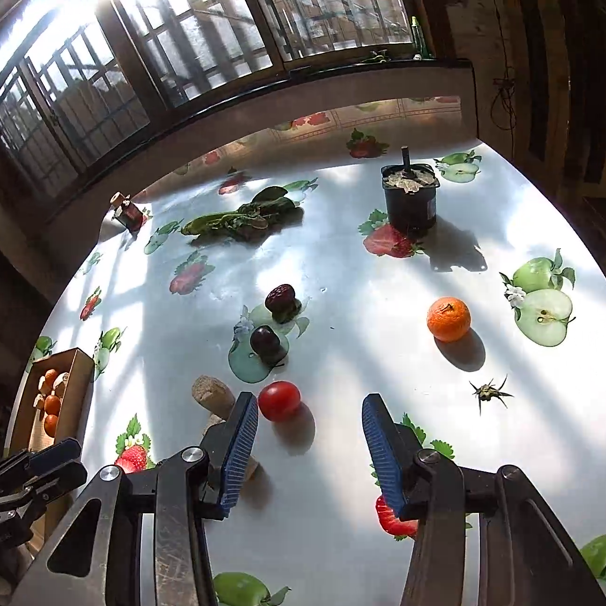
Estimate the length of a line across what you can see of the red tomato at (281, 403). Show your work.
Physical size ≈ 3.0 cm
Edge pixels: (268, 385), (292, 417)
Size in the image = √((292 − 268)² + (417 − 385)²) = 40 px
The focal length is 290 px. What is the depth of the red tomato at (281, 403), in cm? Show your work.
Distance = focal length × physical size ÷ size in the image = 290 × 3.0 ÷ 40 = 21.8 cm
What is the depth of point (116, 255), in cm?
52.3
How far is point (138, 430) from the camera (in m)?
0.25
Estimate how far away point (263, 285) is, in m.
0.31
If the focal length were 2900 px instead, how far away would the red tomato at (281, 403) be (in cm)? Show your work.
Distance = focal length × physical size ÷ size in the image = 2900 × 3.0 ÷ 40 = 217.5 cm
